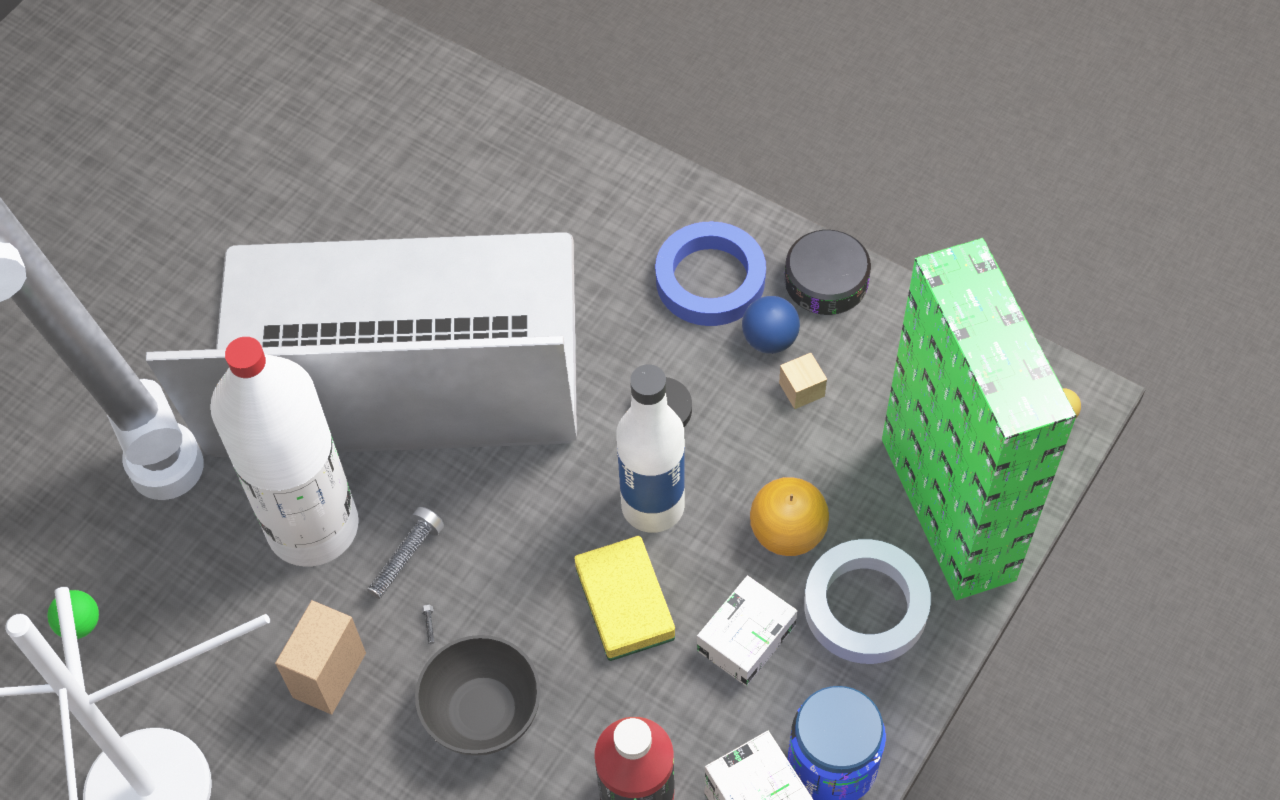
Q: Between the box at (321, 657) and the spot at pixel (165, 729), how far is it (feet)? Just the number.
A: 0.6
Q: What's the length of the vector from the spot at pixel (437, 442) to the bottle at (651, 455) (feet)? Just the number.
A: 0.9
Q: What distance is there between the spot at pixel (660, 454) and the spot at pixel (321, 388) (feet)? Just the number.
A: 1.0
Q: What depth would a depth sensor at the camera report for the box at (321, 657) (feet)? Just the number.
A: 5.3
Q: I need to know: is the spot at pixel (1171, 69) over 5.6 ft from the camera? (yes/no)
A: yes
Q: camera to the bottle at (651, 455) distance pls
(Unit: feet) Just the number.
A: 5.3
